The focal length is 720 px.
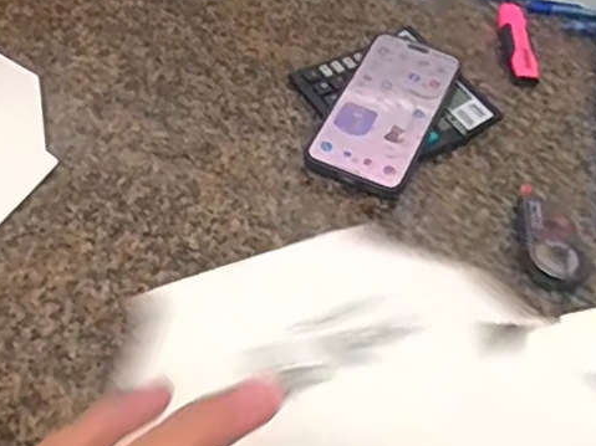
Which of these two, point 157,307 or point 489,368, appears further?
point 489,368

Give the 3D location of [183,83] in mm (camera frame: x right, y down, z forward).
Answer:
(-97, -118, 603)

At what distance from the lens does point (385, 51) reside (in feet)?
2.049

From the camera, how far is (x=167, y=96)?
59.1 centimetres

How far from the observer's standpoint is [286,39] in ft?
2.181

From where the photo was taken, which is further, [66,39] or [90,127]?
[66,39]

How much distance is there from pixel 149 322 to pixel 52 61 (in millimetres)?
333

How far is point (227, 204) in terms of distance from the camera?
0.529 metres

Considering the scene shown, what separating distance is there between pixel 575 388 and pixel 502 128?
0.834 feet

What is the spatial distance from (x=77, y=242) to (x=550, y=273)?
333 millimetres

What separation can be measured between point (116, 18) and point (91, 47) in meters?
0.049

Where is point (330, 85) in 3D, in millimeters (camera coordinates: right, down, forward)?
(26, -117, 612)

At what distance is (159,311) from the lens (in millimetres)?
350

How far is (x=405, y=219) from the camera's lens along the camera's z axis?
1.793 feet

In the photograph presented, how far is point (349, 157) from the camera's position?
21.82 inches

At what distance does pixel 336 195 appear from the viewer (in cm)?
55.2

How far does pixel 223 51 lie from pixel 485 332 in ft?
1.110

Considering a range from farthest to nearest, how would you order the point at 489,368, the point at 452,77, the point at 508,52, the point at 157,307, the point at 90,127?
the point at 508,52, the point at 452,77, the point at 90,127, the point at 489,368, the point at 157,307

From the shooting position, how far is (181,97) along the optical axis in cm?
59.1

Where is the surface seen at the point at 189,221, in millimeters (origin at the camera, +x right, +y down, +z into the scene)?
(-78, -1, 514)

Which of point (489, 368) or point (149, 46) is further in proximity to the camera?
point (149, 46)

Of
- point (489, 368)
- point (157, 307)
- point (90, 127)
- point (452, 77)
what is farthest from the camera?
point (452, 77)

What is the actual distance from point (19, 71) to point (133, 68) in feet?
0.308
